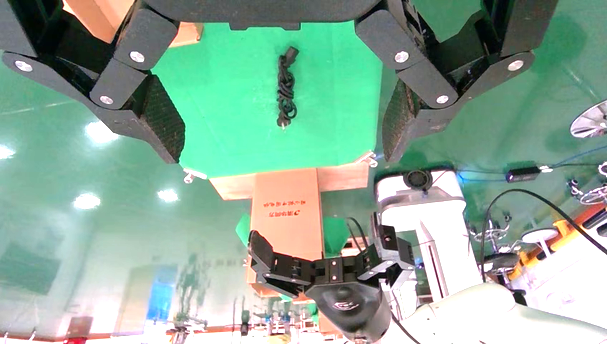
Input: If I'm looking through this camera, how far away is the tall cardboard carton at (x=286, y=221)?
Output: ~88 centimetres.
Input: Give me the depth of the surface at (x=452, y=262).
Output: ~90 centimetres.
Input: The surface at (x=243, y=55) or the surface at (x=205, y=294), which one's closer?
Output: The surface at (x=243, y=55).
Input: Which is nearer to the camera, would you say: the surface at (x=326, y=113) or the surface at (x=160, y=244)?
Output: The surface at (x=326, y=113).
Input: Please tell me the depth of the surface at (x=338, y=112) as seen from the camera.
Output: ~77 centimetres.
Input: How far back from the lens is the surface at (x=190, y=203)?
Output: ~116 centimetres.
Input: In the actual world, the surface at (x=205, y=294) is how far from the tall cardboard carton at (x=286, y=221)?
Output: ~171 centimetres.
